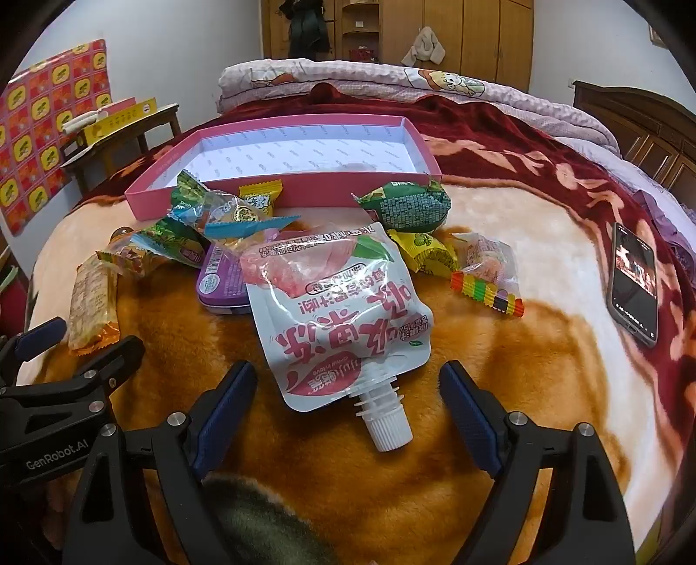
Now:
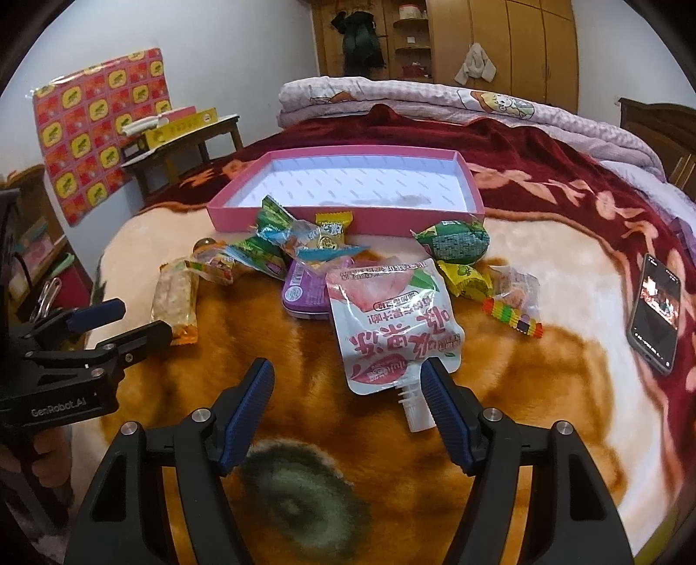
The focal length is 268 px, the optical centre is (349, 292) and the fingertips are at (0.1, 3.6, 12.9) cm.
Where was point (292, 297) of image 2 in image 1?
[208, 288]
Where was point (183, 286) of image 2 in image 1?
[99, 282]
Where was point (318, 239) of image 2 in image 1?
[234, 211]
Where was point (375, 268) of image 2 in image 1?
[305, 238]
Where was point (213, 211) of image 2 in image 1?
[132, 197]
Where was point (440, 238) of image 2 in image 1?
[389, 201]
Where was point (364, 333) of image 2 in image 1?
[295, 327]
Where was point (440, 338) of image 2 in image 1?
[401, 324]
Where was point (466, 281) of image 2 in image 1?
[426, 252]
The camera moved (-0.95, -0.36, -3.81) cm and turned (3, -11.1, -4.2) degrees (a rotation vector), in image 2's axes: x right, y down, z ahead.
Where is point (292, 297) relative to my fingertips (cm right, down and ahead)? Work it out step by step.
In image 1: (208, 288)
Lens distortion: too large to triangulate
Depth by eye: about 17.7 cm
Right of the camera = (x - centre x) * depth / focal length = (292 - 349) * 17.7 / 268 = -3.8 cm
Down from the camera = (y - centre y) * depth / focal length = (297 - 292) * 17.7 / 268 = 0.3 cm
From the fingertips = (right, down, depth) - fingertips = (-3.8, 0.3, 17.7) - (0.1, 3.6, 12.9) = (-3.9, -3.3, 4.8) cm
Is that point where the fingertips would close? no
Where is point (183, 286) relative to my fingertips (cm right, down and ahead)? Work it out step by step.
In image 1: (99, 282)
Lens distortion: too large to triangulate
Depth by eye: about 18.6 cm
Right of the camera: about -13.3 cm
Down from the camera: about -0.5 cm
From the fingertips = (right, down, depth) - fingertips = (-13.3, -0.5, 18.6) - (0.1, 3.6, 12.9) = (-13.4, -4.1, 5.7) cm
Is that point where the fingertips would close? no
